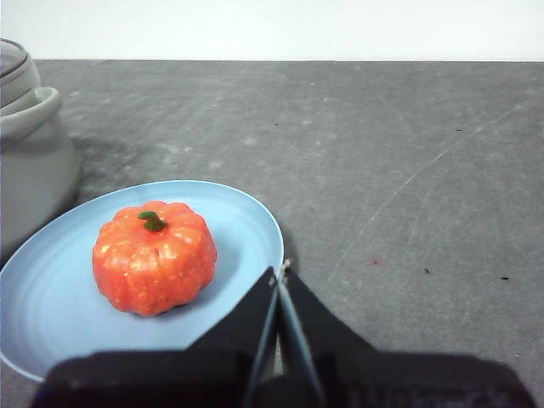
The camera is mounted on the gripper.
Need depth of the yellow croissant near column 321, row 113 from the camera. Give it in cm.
I'd need a view that shows the yellow croissant, and this one doesn't.
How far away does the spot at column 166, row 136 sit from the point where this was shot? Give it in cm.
49.8 centimetres.
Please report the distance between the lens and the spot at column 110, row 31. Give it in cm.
78.7 centimetres.
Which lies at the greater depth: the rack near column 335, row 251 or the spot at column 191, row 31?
This image doesn't seem to have a rack in it.
